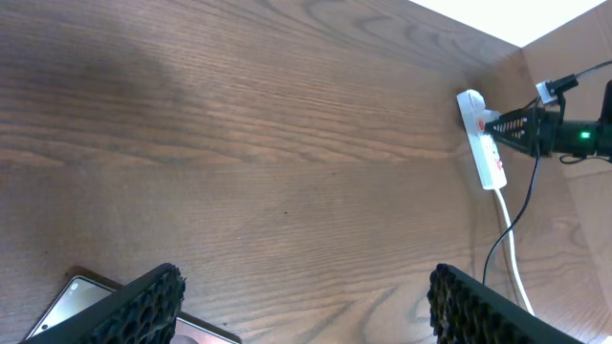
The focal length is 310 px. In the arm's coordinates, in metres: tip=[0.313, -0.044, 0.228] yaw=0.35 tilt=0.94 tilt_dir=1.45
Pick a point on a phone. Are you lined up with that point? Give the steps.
Phone: pixel (83, 291)
Spot straight below the gripper: (171, 282)
Error right in the image ≈ -0.066 m
Error up in the image ≈ -0.008 m
Image right, in the arm's axes = (cos(yaw), sin(yaw)) = (cos(0.35), sin(0.35)) = (0.939, 0.343)
Image up, in the arm's axes = (-sin(yaw), cos(yaw)) = (-0.343, 0.939)
Move = error right * image right + error up * image up = -0.066 * (0.939, 0.343) + (-0.008) * (-0.343, 0.939) = (-0.059, -0.030) m
New position = tip + move = (0.313, -0.044) + (-0.059, -0.030) = (0.254, -0.074) m
Length of the move = sqrt((-0.059)^2 + (-0.030)^2) = 0.066 m
Lined up (within 0.02 m)? 0.066 >= 0.02, so no
